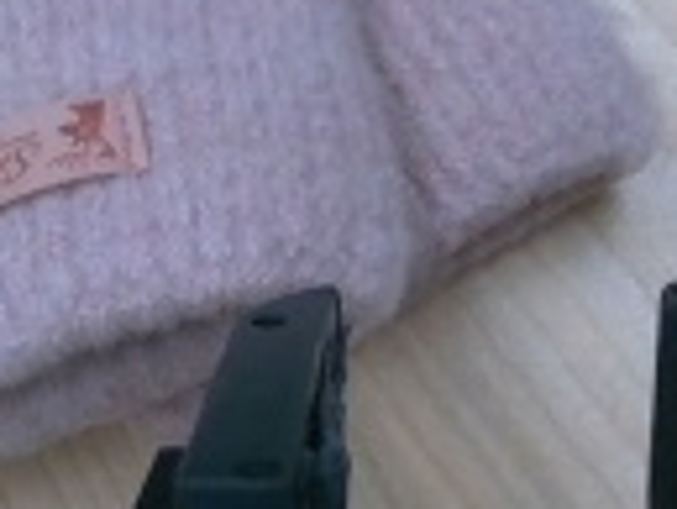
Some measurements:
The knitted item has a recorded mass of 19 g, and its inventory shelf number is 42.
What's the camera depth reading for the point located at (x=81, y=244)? 12.7 cm.
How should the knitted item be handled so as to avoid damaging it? Grip gently, without snagging the yarn.
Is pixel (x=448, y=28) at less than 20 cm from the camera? Yes.
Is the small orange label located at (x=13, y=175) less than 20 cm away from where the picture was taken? Yes.
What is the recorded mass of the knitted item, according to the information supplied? 19 g
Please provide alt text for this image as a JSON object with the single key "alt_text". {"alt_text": "A fuzzy, pale pinkish-lilac knitted item with a small label, lying on a light wood-grain surface near dark gripper fingers."}
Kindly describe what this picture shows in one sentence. The picture shows a soft, pale pinkish-lilac knitted item with a small label resting on a light wood-grain surface, with dark gripper fingers in the foreground.
